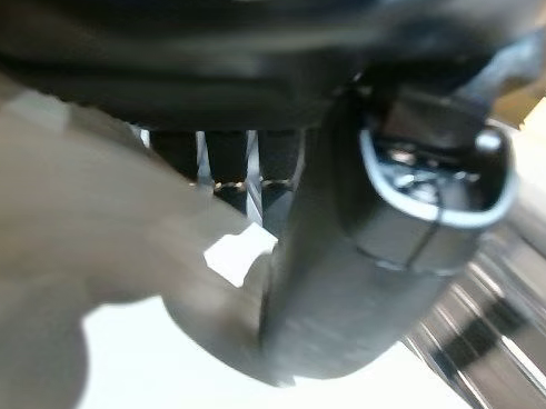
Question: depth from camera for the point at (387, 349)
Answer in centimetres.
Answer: 6.3cm

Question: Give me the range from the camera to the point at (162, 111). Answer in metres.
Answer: 0.069m

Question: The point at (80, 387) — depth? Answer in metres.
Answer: 0.068m

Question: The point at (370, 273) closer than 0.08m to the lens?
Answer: yes

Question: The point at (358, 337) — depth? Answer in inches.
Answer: 2.4in

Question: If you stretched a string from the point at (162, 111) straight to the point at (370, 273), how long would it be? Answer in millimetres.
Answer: 51mm

